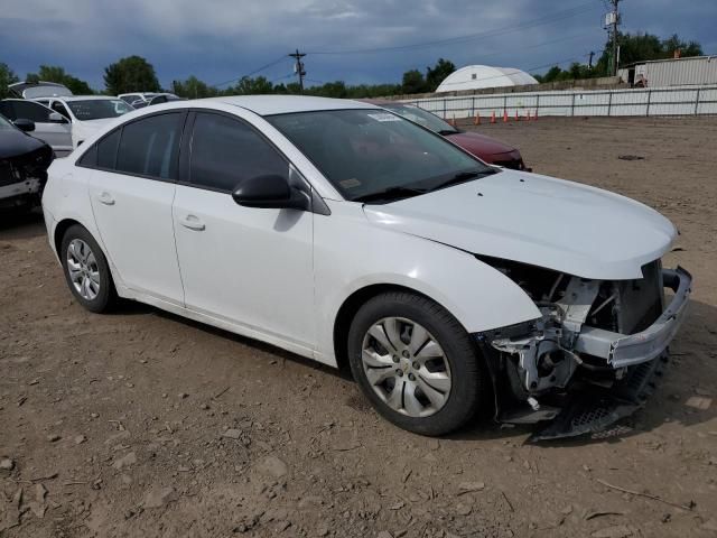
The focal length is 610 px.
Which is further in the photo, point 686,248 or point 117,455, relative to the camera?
point 686,248

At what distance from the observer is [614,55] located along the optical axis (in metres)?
54.1

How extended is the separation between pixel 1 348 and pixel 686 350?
187 inches

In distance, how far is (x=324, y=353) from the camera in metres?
3.42

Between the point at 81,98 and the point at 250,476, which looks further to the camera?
the point at 81,98

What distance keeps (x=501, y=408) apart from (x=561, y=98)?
33.4 m

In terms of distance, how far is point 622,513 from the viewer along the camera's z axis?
8.45 ft

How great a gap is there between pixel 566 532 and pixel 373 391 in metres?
1.16

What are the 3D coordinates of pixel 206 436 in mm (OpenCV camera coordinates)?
(-812, 896, 3266)

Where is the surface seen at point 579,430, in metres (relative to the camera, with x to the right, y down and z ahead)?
(1.07, 0.78, 2.96)

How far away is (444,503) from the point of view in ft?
8.85

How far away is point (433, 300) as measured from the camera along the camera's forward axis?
2896mm

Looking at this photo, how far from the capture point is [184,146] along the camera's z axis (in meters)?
3.99

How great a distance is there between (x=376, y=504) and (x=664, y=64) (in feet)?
158

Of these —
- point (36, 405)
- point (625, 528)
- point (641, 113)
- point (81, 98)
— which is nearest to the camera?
point (625, 528)

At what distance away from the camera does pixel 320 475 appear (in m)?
2.91

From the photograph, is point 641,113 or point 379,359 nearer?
point 379,359

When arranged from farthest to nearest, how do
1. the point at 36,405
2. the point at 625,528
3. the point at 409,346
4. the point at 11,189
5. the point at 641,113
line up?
the point at 641,113
the point at 11,189
the point at 36,405
the point at 409,346
the point at 625,528

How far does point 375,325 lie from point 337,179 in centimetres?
85

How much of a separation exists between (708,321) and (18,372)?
4.83 m

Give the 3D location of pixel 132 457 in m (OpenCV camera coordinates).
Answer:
(-1.14, 0.96, 3.10)

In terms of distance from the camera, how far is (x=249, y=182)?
3201 millimetres

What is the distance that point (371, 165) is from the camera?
3.65 metres
